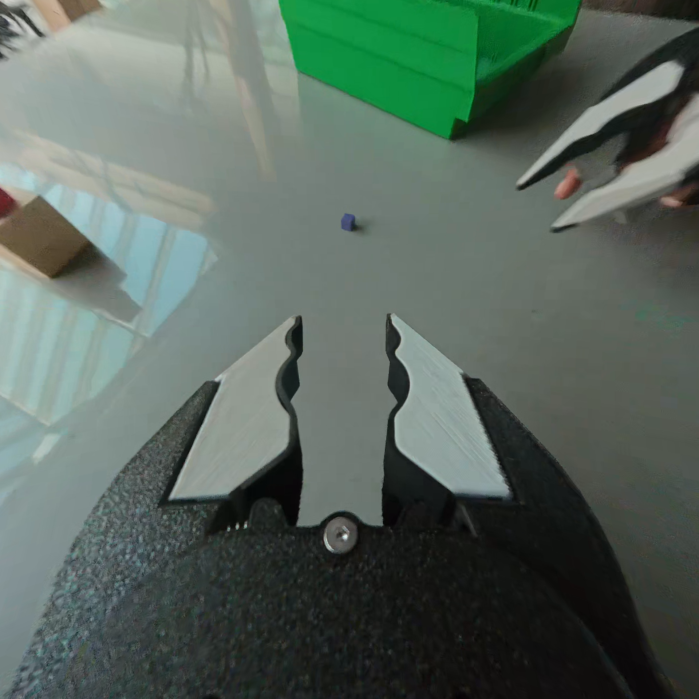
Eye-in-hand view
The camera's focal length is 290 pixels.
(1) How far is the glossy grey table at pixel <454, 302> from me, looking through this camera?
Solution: Roughly 23.9 cm.
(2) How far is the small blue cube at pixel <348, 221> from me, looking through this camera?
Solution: Roughly 26.9 cm.
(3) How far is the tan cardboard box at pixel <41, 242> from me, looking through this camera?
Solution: Roughly 25.0 cm.
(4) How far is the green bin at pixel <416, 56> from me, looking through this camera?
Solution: Roughly 29.0 cm.
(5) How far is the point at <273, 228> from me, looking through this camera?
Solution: Roughly 28.4 cm.
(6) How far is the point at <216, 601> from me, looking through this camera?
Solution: Roughly 4.4 cm.
